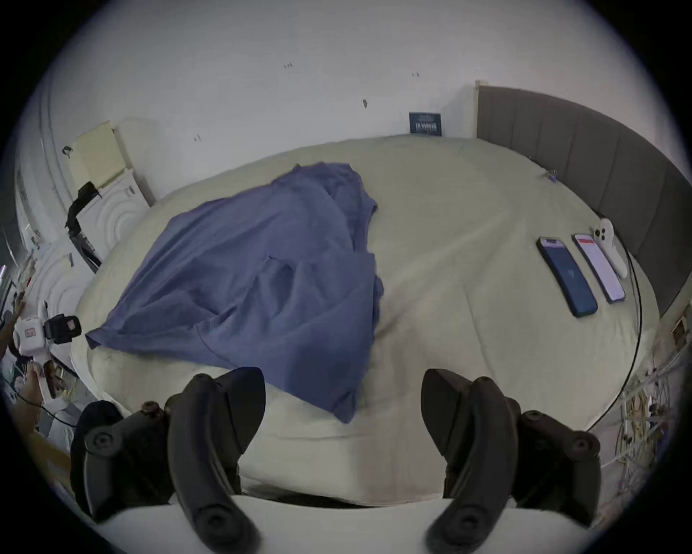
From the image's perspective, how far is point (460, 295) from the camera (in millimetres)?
212

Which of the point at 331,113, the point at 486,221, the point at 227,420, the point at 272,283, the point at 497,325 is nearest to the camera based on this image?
the point at 227,420

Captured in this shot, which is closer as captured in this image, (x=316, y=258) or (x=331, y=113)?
(x=316, y=258)

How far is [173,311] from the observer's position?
0.229 m

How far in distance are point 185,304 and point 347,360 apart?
0.808ft

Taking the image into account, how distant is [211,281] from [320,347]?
224 millimetres

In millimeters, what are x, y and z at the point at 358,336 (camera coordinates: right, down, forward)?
(12, 55, 188)

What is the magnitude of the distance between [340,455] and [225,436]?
0.399 ft

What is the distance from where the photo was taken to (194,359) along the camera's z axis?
7.68 inches

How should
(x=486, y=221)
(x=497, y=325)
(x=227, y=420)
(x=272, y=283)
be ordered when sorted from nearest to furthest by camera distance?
(x=227, y=420) < (x=497, y=325) < (x=272, y=283) < (x=486, y=221)

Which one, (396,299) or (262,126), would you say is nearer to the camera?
(396,299)

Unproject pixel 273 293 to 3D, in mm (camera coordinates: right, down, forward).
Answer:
(-87, 19, 237)

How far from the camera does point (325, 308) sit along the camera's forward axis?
0.214m

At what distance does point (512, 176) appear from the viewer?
0.379m

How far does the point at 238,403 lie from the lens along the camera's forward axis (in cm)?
7.1

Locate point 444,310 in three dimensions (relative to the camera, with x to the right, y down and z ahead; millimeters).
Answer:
(106, 35, 204)

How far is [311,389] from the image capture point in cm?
16.3

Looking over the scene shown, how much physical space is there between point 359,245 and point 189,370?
28.4 cm

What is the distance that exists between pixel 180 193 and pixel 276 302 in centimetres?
124.4

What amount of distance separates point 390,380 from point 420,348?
42 mm

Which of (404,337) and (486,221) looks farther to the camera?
(486,221)

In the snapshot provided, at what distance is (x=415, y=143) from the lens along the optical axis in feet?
2.150

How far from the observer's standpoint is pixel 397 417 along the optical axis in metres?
0.145
